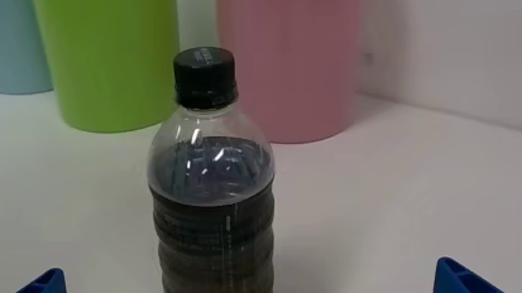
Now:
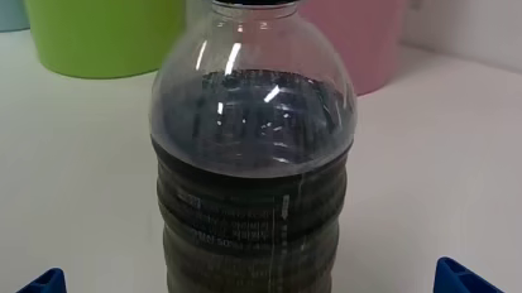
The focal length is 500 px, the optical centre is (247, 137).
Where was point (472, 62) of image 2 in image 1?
[417, 108]
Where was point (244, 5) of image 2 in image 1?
[199, 109]
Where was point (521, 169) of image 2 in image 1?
[441, 197]
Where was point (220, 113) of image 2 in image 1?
[188, 167]
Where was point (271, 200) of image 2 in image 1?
[219, 219]
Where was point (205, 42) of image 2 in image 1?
[178, 128]
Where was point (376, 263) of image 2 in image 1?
[317, 269]
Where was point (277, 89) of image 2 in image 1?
[220, 154]
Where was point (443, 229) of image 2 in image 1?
[371, 243]
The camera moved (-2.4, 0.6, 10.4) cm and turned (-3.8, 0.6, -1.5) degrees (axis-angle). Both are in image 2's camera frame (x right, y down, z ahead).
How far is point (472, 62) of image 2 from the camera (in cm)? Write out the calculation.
Match in image 1: (417, 108)
Lens distortion: small
With the camera's turn undone = (417, 108) rotated by (3.8, -0.6, 1.5) degrees = (413, 79)
Parallax in x = 413 - 472 = -59 px
Pixels from centre = 413 - 247 = 166 px
Depth = (focal length × move right - pixels from centre × move ahead) / parallax = (500 × (-2.4) - 166 × 10.4) / (-59) = (-1200 - 1726.4) / (-59) = -2926.4 / (-59) = 49.6 cm
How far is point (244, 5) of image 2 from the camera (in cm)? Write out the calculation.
Match in image 1: (199, 109)
Lens distortion: small
With the camera's turn undone = (199, 109) rotated by (3.8, -0.6, 1.5) degrees = (195, 74)
Parallax in y = 74 - 5 = 69 px
Pixels from centre = 74 - 137 = -63 px
Depth = (focal length × move down - pixels from centre × move ahead) / parallax = (500 × 0.6 - (-63) × 10.4) / 69 = (300 - (-655.2)) / 69 = 955.2 / 69 = 13.8 cm
